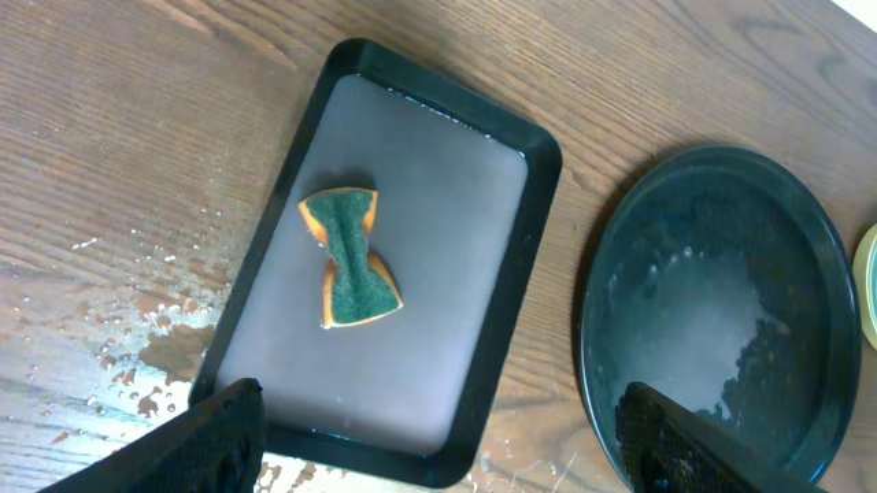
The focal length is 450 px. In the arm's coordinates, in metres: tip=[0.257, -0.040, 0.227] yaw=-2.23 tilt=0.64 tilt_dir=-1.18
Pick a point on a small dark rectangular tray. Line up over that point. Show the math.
Small dark rectangular tray: pixel (361, 59)
Going straight down, the gripper lands at: (327, 323)
Error right in the image ≈ 0.018 m
Error up in the image ≈ 0.186 m
Image right, in the arm's axes = (cos(yaw), sin(yaw)) = (cos(-2.23), sin(-2.23)) = (-0.612, -0.790)
Image up, in the arm's axes = (-sin(yaw), cos(yaw)) = (0.790, -0.612)
Move = error right · image right + error up · image up = 0.018 · (-0.612, -0.790) + 0.186 · (0.790, -0.612) = (0.136, -0.128) m
Goal = tip + move = (0.257, -0.040) + (0.136, -0.128) = (0.393, -0.168) m
Distance to move = √(0.136² + (-0.128)²) = 0.187 m
Already lined up (within 0.02 m)? 0.187 ≥ 0.02, so no
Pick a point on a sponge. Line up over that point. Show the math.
Sponge: pixel (361, 293)
Going straight down, the gripper lands at: (327, 323)
Error right in the image ≈ 0.020 m
Error up in the image ≈ 0.020 m
Image right, in the arm's axes = (cos(yaw), sin(yaw)) = (cos(-2.23), sin(-2.23)) = (-0.612, -0.790)
Image up, in the arm's axes = (-sin(yaw), cos(yaw)) = (0.790, -0.612)
Move = error right · image right + error up · image up = 0.020 · (-0.612, -0.790) + 0.020 · (0.790, -0.612) = (0.004, -0.028) m
Goal = tip + move = (0.257, -0.040) + (0.004, -0.028) = (0.261, -0.068) m
Distance to move = √(0.004² + (-0.028)²) = 0.028 m
Already lined up (within 0.02 m)? 0.028 ≥ 0.02, so no
